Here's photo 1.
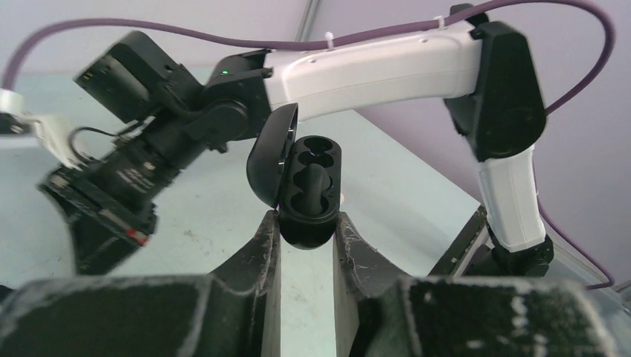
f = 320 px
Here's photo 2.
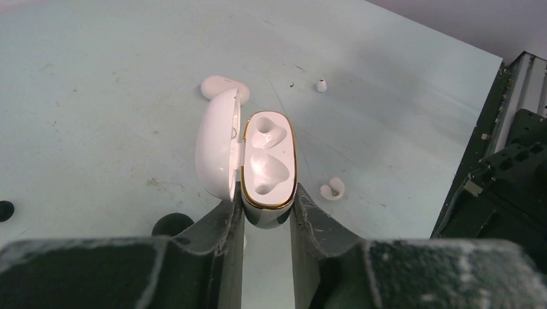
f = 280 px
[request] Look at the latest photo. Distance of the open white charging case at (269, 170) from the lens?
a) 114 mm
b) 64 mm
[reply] a
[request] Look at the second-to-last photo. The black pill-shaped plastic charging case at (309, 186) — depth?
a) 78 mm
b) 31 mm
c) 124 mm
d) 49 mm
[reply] c
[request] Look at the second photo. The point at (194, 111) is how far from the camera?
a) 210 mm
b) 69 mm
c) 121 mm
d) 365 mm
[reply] d
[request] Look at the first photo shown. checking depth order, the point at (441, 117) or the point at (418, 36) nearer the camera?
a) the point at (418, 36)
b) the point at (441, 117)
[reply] a
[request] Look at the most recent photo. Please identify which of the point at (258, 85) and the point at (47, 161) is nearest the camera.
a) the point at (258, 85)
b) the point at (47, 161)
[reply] b
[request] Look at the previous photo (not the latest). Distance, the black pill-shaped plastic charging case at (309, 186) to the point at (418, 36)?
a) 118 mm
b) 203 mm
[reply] b
